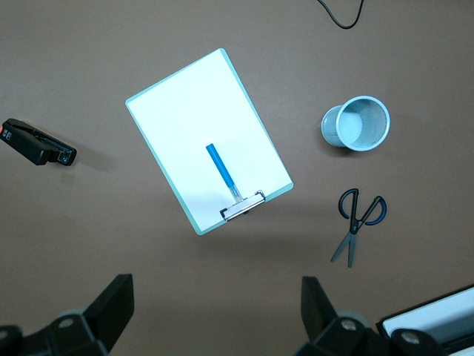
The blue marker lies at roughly 0.57 m from the camera.
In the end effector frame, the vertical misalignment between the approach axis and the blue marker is 0.04 m up.
